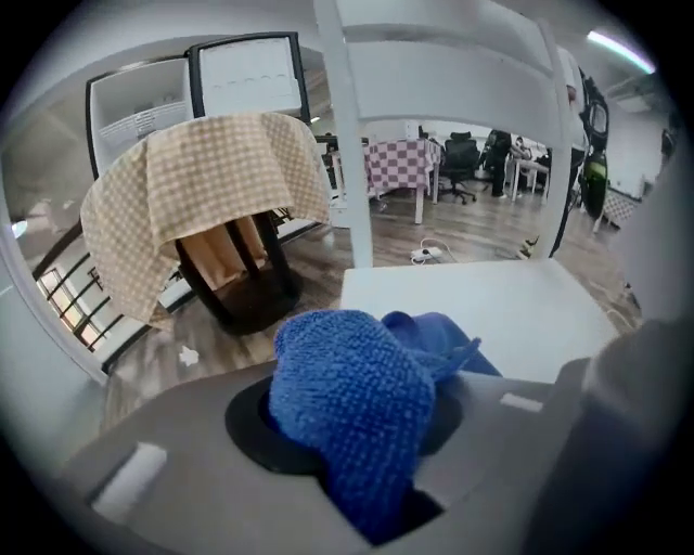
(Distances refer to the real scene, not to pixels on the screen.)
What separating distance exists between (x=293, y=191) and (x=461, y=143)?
2.965 metres

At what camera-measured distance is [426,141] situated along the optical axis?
1.028 meters

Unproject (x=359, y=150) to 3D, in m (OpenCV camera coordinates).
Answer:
(0.018, -0.133, 0.151)

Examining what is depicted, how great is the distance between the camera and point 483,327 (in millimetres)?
129

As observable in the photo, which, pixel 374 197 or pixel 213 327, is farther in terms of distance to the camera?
pixel 374 197

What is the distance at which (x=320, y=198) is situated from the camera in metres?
0.486

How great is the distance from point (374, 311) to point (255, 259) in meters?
1.271

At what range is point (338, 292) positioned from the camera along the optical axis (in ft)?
2.804

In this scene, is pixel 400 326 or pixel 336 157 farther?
pixel 336 157

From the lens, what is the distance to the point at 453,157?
1912mm

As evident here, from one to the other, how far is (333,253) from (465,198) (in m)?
2.383

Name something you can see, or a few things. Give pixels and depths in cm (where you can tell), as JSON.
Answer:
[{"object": "seat", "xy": [488, 298], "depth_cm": 15.4}, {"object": "cloth", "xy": [352, 396]}]

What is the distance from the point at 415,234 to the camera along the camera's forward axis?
1.276 meters

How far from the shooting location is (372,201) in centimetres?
238.1

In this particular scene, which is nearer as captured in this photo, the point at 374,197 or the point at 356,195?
the point at 356,195

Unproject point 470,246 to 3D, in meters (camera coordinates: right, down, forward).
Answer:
(0.932, -0.199, 1.019)

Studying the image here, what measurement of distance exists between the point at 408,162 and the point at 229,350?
1.760m

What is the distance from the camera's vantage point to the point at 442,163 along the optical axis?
202.8 centimetres
